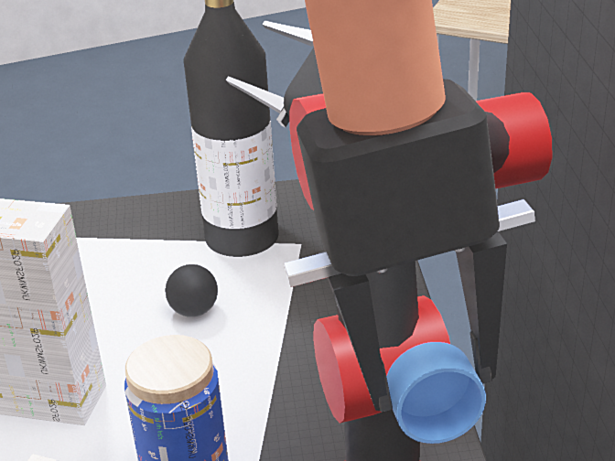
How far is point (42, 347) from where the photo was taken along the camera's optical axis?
0.976m

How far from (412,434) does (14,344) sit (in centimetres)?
57.7

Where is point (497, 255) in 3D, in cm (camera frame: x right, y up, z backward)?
(8.1, -1.1, -45.8)

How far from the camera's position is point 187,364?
0.872 m

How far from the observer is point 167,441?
0.874m

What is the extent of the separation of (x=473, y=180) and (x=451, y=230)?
0.075 ft

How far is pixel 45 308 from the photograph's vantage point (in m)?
0.948

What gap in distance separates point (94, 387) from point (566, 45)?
0.587 m

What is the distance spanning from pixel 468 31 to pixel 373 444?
1.945 meters

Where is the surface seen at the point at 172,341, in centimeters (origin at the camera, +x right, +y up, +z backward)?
(-11.3, -9.3, -89.6)

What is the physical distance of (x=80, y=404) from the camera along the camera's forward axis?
101.2cm

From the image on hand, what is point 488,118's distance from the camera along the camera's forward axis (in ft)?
2.906

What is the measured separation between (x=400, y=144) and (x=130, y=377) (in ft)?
1.653

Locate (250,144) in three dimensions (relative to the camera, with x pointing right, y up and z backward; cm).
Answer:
(-6.2, 9.4, -116.3)

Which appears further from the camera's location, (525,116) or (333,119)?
(525,116)

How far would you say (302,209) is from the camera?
131.8 cm

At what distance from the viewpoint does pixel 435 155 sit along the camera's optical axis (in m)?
0.421

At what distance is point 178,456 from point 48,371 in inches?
7.14

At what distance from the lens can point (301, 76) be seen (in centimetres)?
102.2
